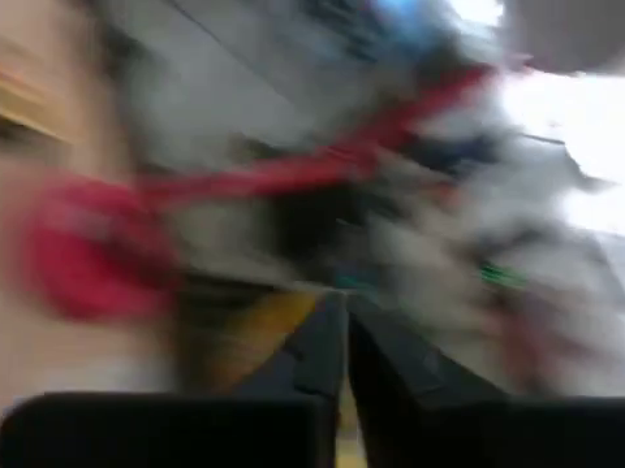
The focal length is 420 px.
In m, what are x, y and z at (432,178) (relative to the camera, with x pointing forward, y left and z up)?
(3.039, -0.867, 0.399)

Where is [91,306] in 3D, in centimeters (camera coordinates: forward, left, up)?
(35.6, 18.8, -6.1)

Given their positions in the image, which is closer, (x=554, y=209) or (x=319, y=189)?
(x=319, y=189)

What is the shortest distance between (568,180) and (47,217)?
143.01 inches

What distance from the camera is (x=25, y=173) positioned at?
1.264 ft

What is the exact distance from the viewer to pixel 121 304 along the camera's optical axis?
0.384 m

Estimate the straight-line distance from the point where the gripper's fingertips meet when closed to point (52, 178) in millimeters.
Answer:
369

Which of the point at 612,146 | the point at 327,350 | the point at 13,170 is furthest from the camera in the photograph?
the point at 612,146

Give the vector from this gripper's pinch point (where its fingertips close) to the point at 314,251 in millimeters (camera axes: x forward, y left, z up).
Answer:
(2485, -1, -89)

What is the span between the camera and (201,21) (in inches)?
118.63

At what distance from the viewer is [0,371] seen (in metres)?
0.298

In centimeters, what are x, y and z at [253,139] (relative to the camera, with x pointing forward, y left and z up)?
(292.1, 41.1, 65.3)

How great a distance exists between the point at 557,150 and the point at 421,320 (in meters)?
1.740

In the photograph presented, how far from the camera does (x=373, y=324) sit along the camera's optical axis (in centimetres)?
8.3

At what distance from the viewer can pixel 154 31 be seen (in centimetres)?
244.1

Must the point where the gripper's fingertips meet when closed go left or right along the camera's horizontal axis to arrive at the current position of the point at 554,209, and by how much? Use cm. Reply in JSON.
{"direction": "right", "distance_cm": 186.6}

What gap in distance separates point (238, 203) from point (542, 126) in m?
2.465

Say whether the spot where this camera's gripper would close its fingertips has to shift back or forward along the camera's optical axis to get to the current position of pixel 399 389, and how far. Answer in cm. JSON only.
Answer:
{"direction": "back", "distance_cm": 4.6}

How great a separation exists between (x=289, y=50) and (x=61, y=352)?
12.770 feet

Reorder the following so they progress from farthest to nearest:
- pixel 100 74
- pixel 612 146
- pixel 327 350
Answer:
1. pixel 612 146
2. pixel 100 74
3. pixel 327 350

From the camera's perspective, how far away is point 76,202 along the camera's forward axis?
386 mm

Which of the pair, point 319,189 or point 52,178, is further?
point 319,189

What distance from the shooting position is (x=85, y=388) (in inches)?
13.56

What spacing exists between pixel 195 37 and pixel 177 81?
657 mm

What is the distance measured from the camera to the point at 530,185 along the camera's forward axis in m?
3.291

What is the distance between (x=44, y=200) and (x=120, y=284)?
0.096 m

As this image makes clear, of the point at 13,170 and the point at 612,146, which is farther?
the point at 612,146
